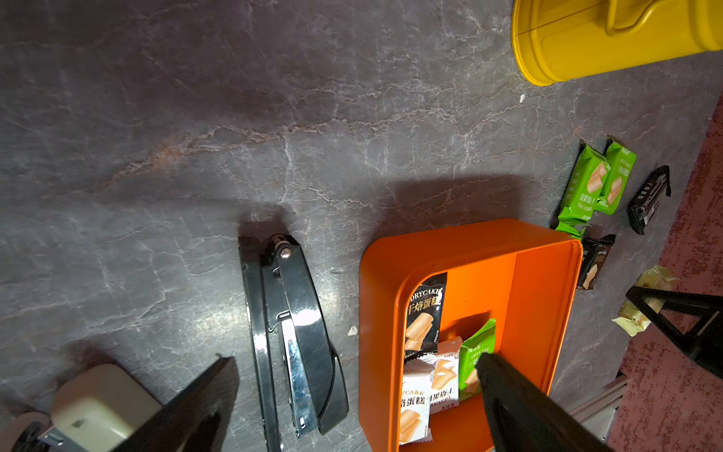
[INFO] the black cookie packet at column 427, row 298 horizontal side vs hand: right
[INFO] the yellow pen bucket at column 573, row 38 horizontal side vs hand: right
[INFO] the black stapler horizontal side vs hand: left
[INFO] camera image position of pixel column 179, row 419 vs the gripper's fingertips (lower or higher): lower
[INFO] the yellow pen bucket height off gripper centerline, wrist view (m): up 0.116
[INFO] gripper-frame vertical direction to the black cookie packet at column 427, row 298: down
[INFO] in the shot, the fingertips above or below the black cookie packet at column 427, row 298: below
